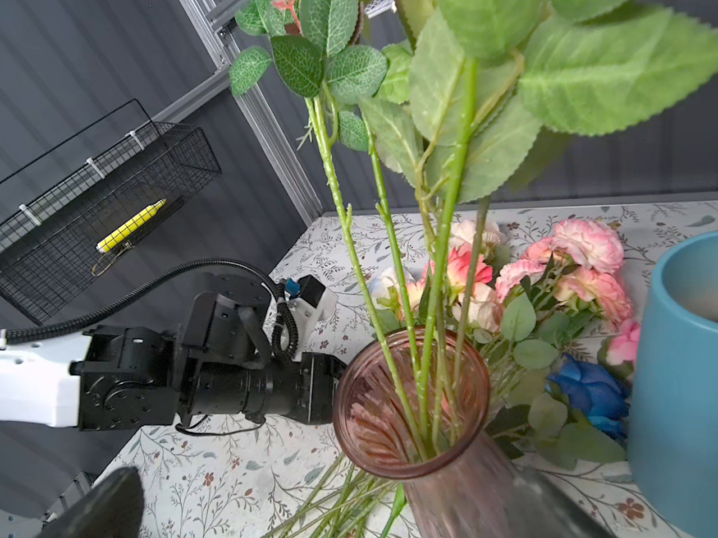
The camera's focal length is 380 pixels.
How far off is the stem at (310, 101) from the fingertips in each gripper direction, in cm?
Answer:
1.4 cm left, 7.4 cm up, 18.6 cm forward
Teleop check — nudging the hand 39 cm forward, would it still be short of the dark blue rose at (594, 393)? Return a boolean.
Answer:
False
How far ahead along the tool axis is the vase at (456, 487) from the TCP, in cm?
Answer:
9.9 cm
Side offset from my fingertips to the vase at (456, 487), in cm?
Answer:
8.0 cm right
